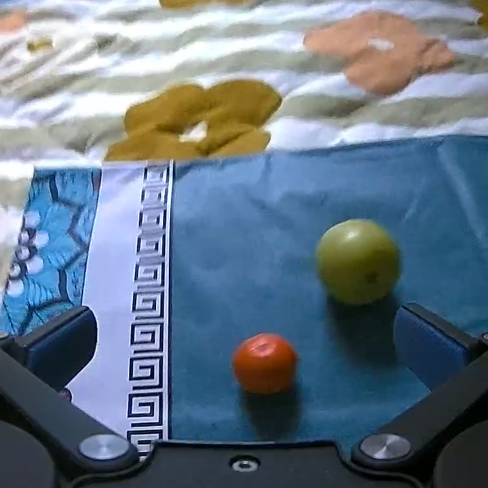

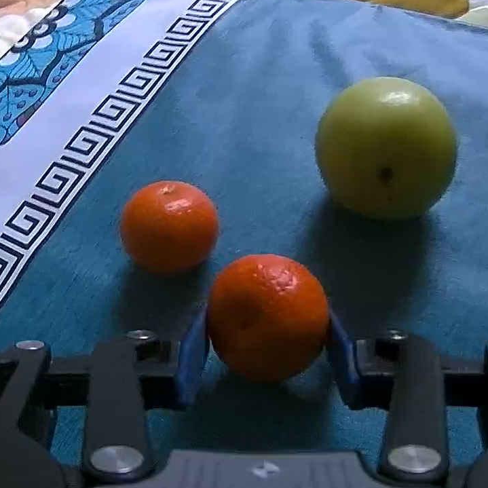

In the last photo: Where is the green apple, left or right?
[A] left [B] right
[B]
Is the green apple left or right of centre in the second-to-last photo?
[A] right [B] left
[A]
